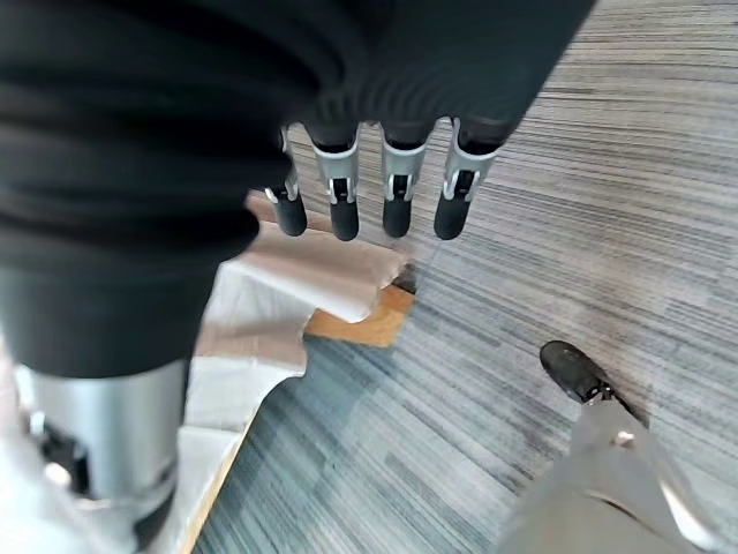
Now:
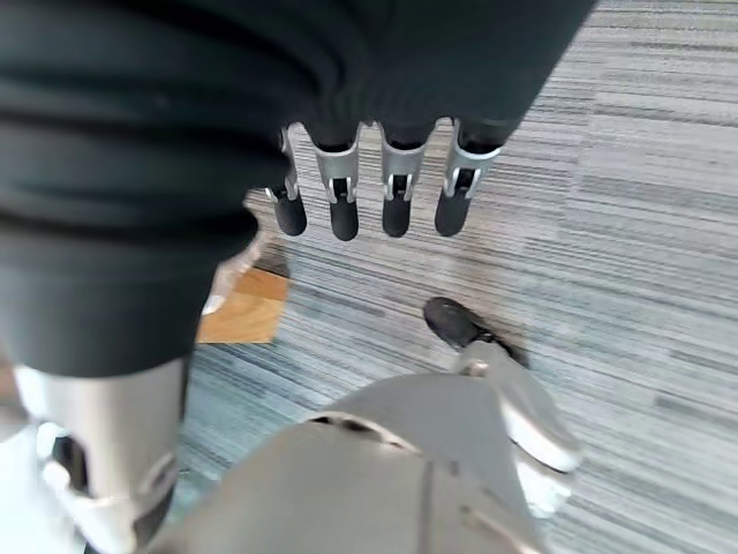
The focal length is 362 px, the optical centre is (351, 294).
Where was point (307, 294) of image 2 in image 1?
[427, 312]
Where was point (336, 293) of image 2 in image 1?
[454, 316]
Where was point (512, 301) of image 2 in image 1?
[642, 361]
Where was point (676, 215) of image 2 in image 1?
out of view
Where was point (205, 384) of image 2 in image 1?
[330, 371]
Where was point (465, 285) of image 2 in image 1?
[592, 334]
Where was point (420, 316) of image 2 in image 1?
[535, 355]
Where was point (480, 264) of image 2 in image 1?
[613, 317]
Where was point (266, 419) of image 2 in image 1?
[375, 414]
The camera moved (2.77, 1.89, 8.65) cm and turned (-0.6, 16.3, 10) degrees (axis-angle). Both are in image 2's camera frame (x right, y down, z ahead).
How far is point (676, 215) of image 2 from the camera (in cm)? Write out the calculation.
In image 1: out of view, so can't triangulate
Depth by eye ≈ 47.5 cm
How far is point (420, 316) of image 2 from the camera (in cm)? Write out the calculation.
In image 1: (535, 355)
Lens distortion: small
Without the rotation = (535, 355) rotated by (0.6, -16.3, -10) degrees = (426, 324)
Shift in y = 324 - 316 = 8 px, too small to triangulate
Depth by eye ≈ 59.0 cm
